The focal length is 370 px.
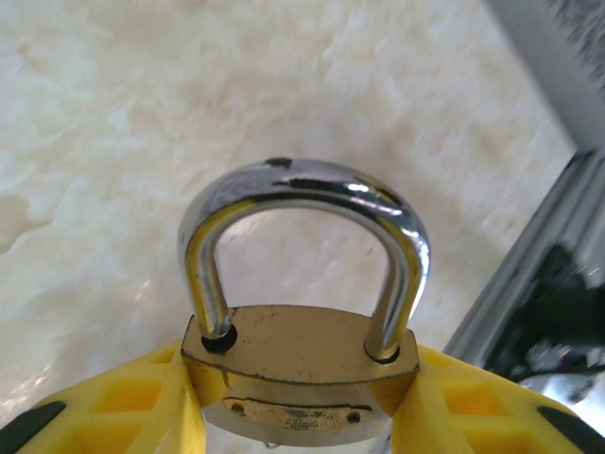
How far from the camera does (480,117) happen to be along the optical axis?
17.01 inches

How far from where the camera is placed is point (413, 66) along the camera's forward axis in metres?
0.396

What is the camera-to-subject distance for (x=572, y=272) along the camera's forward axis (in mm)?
408

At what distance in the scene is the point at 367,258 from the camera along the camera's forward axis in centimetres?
31.5

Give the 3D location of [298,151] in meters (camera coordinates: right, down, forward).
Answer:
(0.002, -0.064, 0.306)

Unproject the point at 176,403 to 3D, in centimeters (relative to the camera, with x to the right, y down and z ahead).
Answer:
(-2.2, 3.2, 6.8)

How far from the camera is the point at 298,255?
11.26 inches

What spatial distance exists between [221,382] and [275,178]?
4.4cm

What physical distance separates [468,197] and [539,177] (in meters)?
0.146

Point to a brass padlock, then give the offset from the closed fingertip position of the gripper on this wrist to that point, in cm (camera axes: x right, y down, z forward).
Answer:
[301,346], offset (0.0, -1.0, -1.6)

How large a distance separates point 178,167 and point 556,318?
0.371 metres

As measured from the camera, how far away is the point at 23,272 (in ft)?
0.674

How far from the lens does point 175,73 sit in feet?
0.888

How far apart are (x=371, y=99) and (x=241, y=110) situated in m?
0.136

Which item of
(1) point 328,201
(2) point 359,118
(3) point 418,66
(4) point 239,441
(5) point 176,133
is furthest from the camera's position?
(3) point 418,66

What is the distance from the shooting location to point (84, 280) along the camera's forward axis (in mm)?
218

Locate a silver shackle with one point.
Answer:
[302, 184]

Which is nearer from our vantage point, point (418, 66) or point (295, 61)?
point (295, 61)

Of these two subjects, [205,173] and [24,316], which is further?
[205,173]
